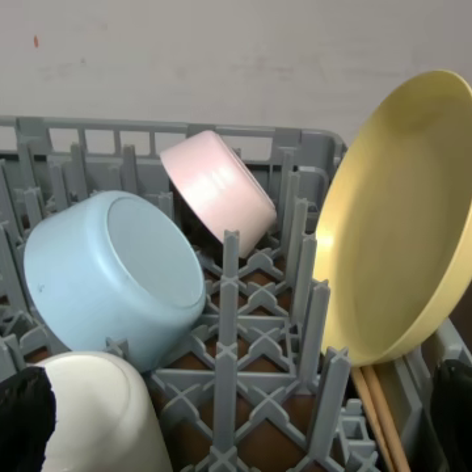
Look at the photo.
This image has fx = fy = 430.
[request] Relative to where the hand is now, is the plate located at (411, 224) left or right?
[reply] right
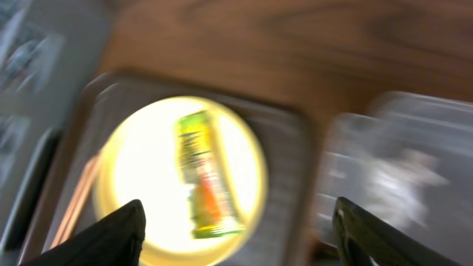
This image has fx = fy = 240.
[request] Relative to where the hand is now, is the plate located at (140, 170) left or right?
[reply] left
